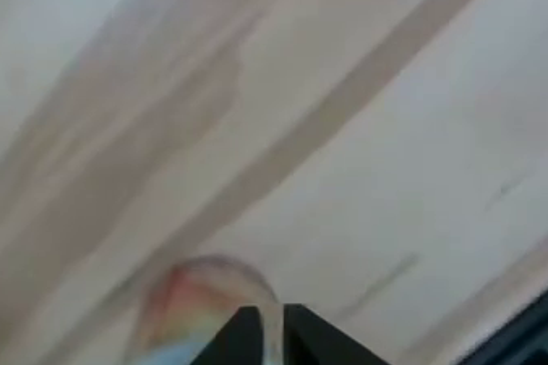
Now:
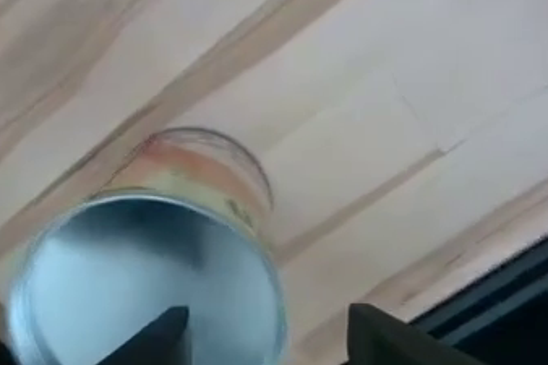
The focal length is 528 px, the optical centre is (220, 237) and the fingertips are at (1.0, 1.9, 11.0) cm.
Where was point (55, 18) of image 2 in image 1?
[88, 179]
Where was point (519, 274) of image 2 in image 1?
[508, 344]
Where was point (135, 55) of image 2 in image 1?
[157, 202]
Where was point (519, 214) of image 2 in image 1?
[488, 302]
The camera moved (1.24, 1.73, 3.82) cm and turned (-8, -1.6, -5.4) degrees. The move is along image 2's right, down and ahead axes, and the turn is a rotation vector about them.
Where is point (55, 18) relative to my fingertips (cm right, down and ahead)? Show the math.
Match in image 1: (88, 179)
Lens distortion: small
Without the rotation = (88, 179) rotated by (8, 1.6, 5.4) degrees = (110, 92)
Disparity in y = 92 - 18 = 74 px
Pixels from centre = 92 - 237 = -145 px
Depth = (focal length × move down - pixels from centre × move ahead) / disparity = (528 × 1.73 - (-145) × 3.82) / 74 = (913.44 - (-553.9)) / 74 = 1467.34 / 74 = 19.8 cm
Right of the camera = (x - centre x) × depth / focal length = (55 - 220) × 19.8 / 528 = -6.2 cm
Down from the camera = (y - centre y) × depth / focal length = (18 - 237) × 19.8 / 528 = -8.2 cm
Offset = (right, down, depth) - fingertips = (-6.2, -8.2, 19.8) - (1.0, 1.9, 11.0) = (-7.2, -10.1, 8.8) cm
Between the fingers? no
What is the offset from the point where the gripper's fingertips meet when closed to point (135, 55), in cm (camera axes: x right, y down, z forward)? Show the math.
Match in image 1: (157, 202)
Lens distortion: small
Without the rotation = (157, 202) rotated by (8, 1.6, 5.4) degrees = (178, 122)
Disparity in y = 122 - 55 = 67 px
Pixels from centre = 122 - 237 = -115 px
Depth = (focal length × move down - pixels from centre × move ahead) / disparity = (528 × 1.73 - (-115) × 3.82) / 67 = (913.44 - (-439.3)) / 67 = 1352.74 / 67 = 20.2 cm
Right of the camera = (x - centre x) × depth / focal length = (135 - 220) × 20.2 / 528 = -3.3 cm
Down from the camera = (y - centre y) × depth / focal length = (55 - 237) × 20.2 / 528 = -7.0 cm
Offset = (right, down, depth) - fingertips = (-3.3, -7.0, 20.2) - (1.0, 1.9, 11.0) = (-4.3, -8.9, 9.2) cm
Between the fingers? no
